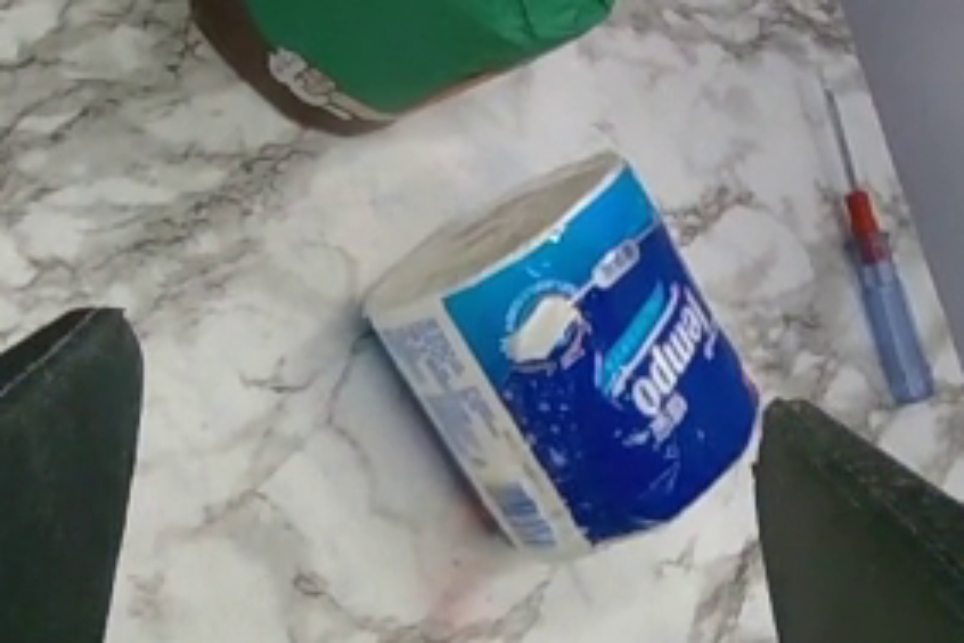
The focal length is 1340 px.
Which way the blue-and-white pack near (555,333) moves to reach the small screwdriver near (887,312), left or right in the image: right.
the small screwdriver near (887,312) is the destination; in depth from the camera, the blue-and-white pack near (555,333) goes farther
